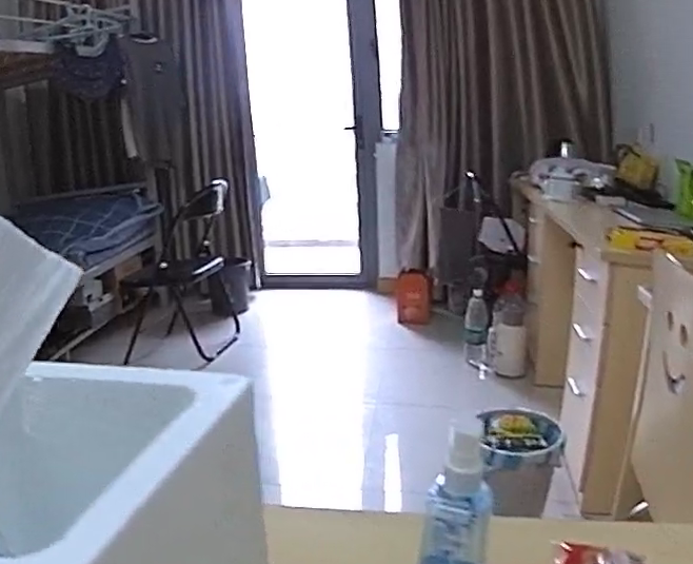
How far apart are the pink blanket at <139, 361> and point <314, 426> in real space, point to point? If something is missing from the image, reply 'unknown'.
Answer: unknown
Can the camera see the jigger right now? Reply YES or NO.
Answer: NO.
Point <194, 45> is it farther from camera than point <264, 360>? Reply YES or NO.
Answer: YES.
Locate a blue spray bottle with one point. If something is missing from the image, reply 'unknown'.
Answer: <453, 529>
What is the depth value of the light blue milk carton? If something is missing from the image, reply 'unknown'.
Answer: unknown
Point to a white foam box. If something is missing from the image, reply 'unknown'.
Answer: <111, 541>
